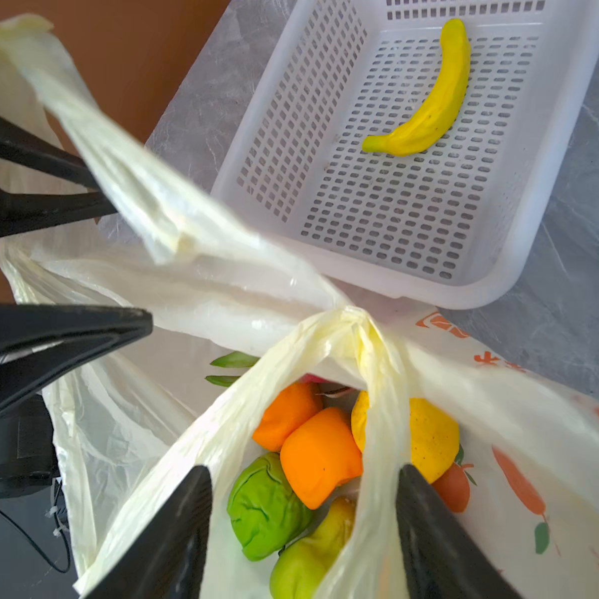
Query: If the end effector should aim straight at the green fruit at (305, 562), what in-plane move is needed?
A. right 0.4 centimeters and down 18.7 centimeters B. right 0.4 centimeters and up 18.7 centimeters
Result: A
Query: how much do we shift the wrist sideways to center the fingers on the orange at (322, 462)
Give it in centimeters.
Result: Right 1.7 centimeters
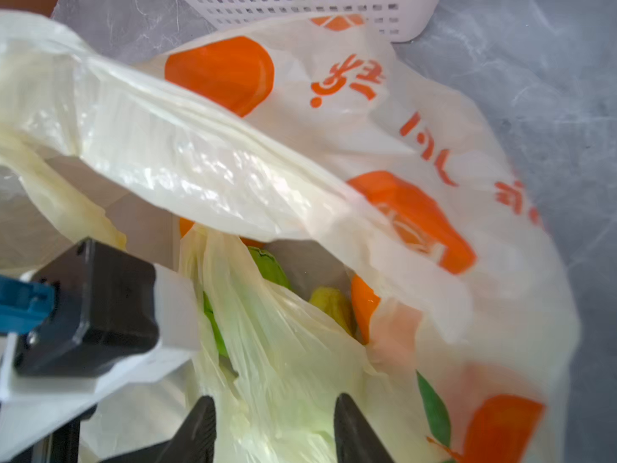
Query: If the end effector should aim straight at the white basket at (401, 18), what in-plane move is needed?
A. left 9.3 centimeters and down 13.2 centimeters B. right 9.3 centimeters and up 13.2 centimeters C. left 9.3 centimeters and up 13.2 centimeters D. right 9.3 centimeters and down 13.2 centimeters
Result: B
